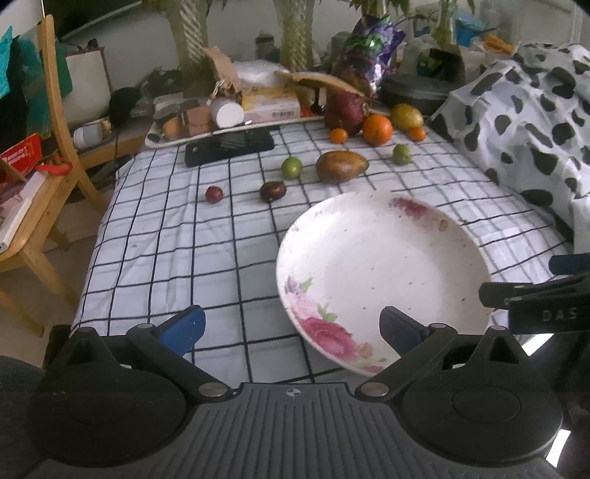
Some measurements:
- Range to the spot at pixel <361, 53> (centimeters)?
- 46.5 cm
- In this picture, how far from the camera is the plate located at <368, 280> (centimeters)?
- 24.8 cm
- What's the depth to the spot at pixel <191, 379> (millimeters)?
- 64 mm
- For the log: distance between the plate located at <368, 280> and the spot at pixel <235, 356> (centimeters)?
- 13.7 cm
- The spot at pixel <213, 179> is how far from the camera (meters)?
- 0.373 m
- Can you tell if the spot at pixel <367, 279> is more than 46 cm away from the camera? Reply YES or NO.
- NO
